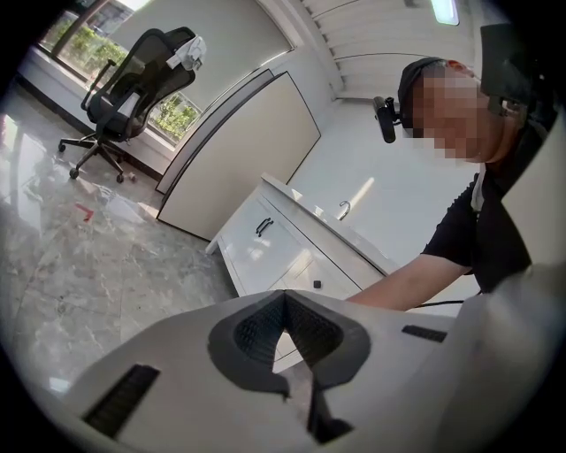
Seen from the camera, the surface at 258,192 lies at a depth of 0.963 m.
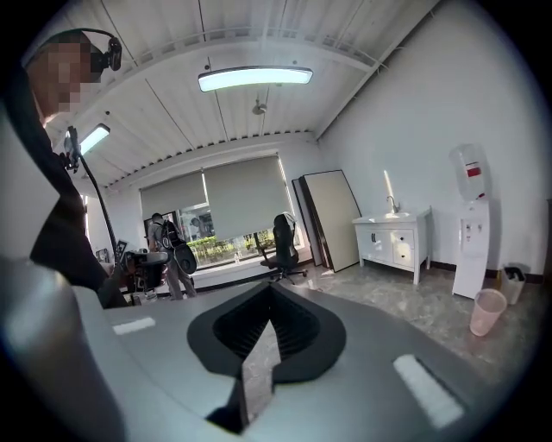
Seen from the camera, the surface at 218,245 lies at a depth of 2.757 m.
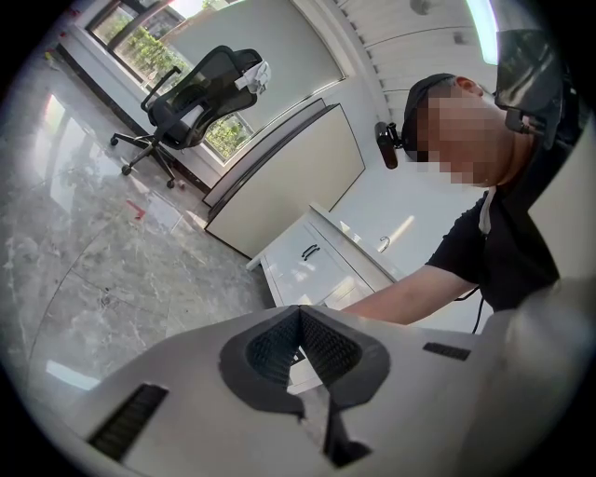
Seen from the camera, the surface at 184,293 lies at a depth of 0.535 m.
